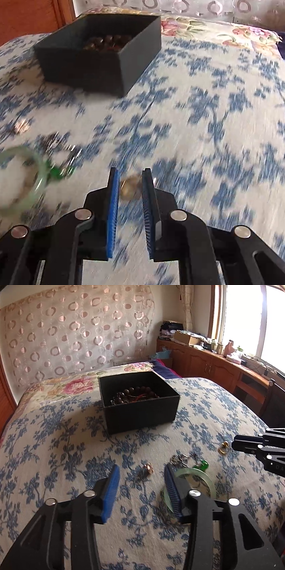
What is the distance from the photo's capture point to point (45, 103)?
22.7 cm

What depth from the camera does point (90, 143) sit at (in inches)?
7.30

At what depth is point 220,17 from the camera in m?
1.662

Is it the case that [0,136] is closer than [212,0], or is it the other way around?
[0,136]

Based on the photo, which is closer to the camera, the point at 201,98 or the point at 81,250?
the point at 81,250

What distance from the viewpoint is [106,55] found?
0.186m

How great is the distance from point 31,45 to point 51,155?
0.326m

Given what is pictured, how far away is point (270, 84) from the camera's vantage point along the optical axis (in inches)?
9.18

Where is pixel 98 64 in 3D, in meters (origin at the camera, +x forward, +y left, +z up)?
(0.198, 0.045, 0.080)

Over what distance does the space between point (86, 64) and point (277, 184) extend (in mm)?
220

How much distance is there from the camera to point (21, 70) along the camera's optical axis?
0.291m

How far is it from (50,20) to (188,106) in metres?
1.326

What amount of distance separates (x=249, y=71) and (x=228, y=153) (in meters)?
0.155

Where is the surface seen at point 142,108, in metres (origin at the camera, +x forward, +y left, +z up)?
(0.213, 0.000, 0.035)

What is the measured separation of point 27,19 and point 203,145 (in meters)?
1.243

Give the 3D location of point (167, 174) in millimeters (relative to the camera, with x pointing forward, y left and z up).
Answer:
(162, -20, -25)

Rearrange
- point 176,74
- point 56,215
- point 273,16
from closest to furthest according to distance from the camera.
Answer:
point 56,215, point 176,74, point 273,16

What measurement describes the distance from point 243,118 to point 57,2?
1.436 m

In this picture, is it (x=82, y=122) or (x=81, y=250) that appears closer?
(x=81, y=250)

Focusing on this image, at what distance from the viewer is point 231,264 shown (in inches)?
2.47

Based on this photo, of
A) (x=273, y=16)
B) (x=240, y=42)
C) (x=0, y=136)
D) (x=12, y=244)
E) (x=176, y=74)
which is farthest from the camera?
(x=273, y=16)

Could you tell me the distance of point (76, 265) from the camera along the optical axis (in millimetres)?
56

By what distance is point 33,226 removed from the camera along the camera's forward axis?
0.135 m
